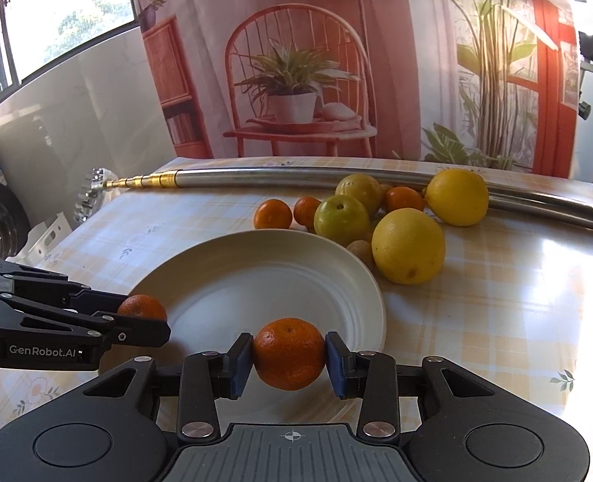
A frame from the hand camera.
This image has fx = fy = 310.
1. How far does the point at (x=324, y=395) lie from the point of view of this shot? Report lengths in metres. Tell me briefly.
Roughly 0.15 m from the viewpoint.
2. How far does the point at (x=411, y=421) lie from the point of view of this shot? Report lengths in metres. Tell me briefly.
Roughly 0.13 m from the viewpoint.
3. How far does the point at (x=68, y=69) lie from the point of view of this shot? Report lengths in metres. Tell me briefly.
Roughly 0.90 m from the viewpoint.
4. How far does the point at (x=400, y=289) lie from the point of view of this shot? Report lengths in metres. Tell me briefly.
Roughly 0.22 m from the viewpoint.
